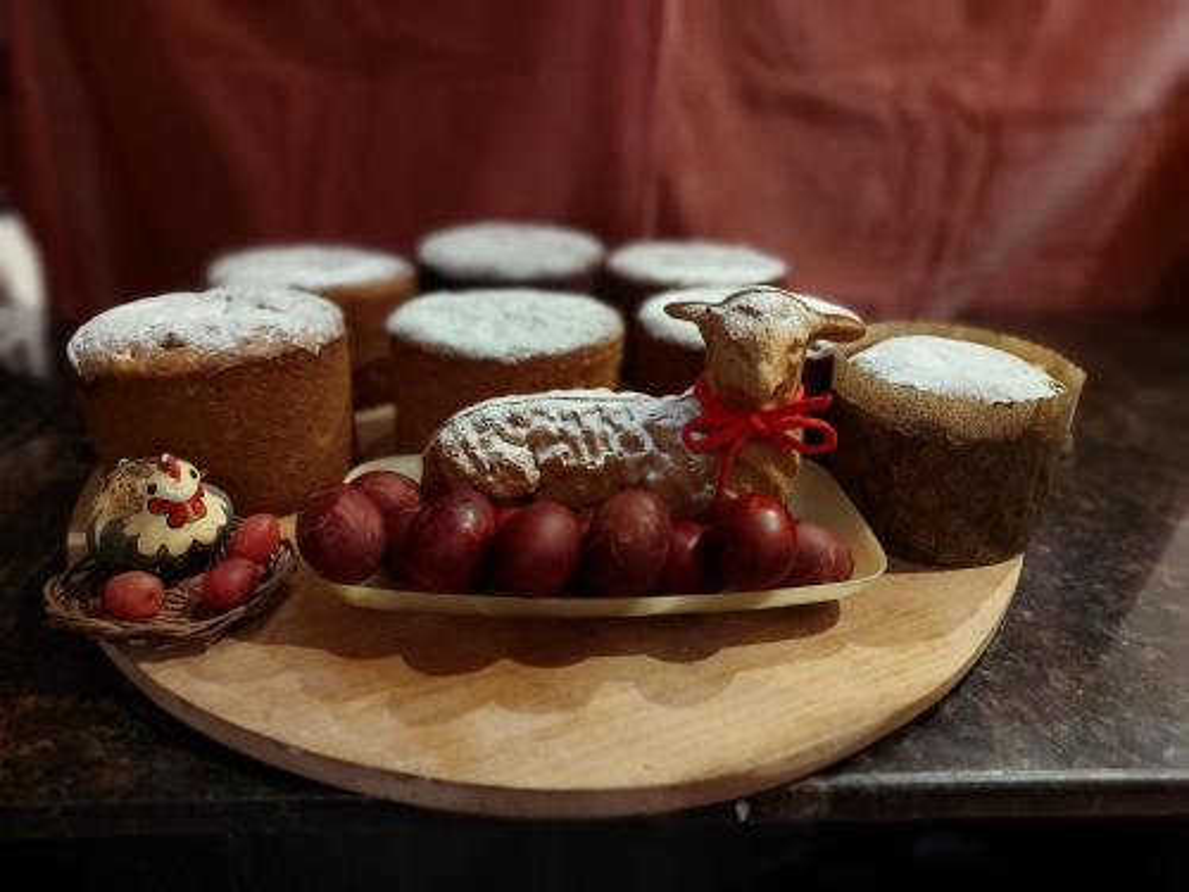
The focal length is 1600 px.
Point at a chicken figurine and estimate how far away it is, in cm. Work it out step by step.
Position in the image: (158, 519)
Edges: (86, 529), (231, 507)
Size in the image = √((231 − 86)² + (529 − 507)²) = 147 px
Physical size ≈ 7.4 cm
Distance = focal length × physical size ÷ size in the image = 1600 × 7.4 ÷ 147 = 80.5 cm
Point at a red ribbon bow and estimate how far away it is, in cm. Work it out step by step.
Position in the image: (755, 429)
Edges: (681, 436), (828, 422)
Size in the image = √((828 − 681)² + (436 − 422)²) = 148 px
Physical size ≈ 7.7 cm
Distance = focal length × physical size ÷ size in the image = 1600 × 7.7 ÷ 148 = 83.2 cm
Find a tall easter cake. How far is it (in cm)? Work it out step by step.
Position in the image: (224, 388)
Edges: (70, 353), (350, 417)
Size in the image = √((350 − 70)² + (417 − 353)²) = 287 px
Physical size ≈ 16.0 cm
Distance = focal length × physical size ÷ size in the image = 1600 × 16.0 ÷ 287 = 89.2 cm
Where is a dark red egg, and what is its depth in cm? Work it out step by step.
Position in the image: (628, 543)
Edges: (612, 593), (643, 491)
Size in the image = √((643 − 612)² + (593 − 491)²) = 107 px
Physical size ≈ 5.3 cm
Distance = focal length × physical size ÷ size in the image = 1600 × 5.3 ÷ 107 = 79.3 cm
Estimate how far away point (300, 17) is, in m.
1.16
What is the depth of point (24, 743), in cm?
74.7
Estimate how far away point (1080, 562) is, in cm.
93.3
